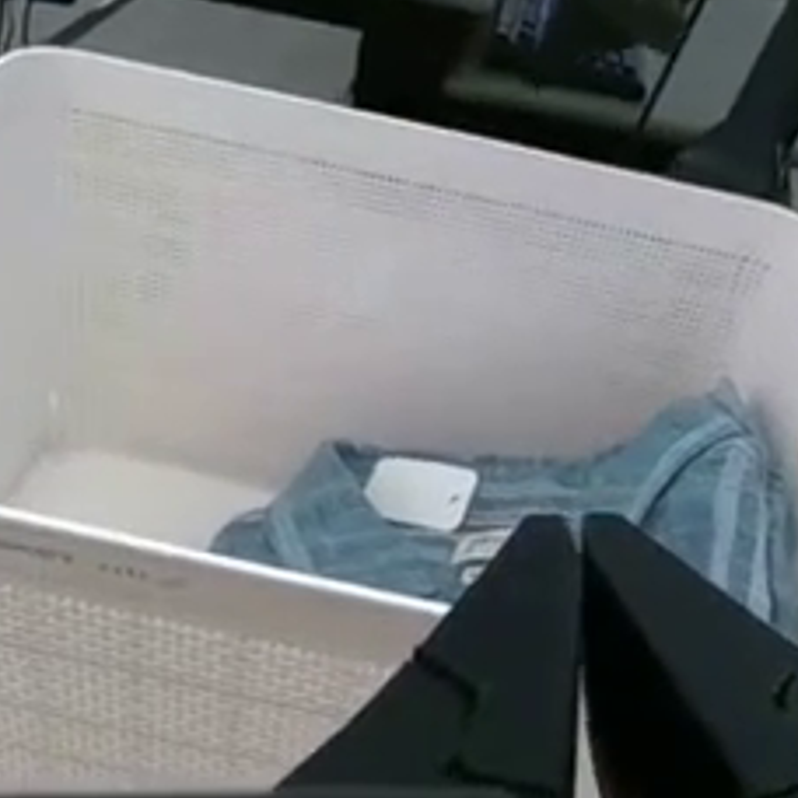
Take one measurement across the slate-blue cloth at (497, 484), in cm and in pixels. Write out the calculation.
Physical span ≈ 21.1 cm
Opposite edges: (306, 466), (791, 514)
Span in pixels = √((791 - 306)² + (514 - 466)²) = 487 px
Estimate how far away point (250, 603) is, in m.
0.270
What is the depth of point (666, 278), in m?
0.533
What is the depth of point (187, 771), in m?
0.315
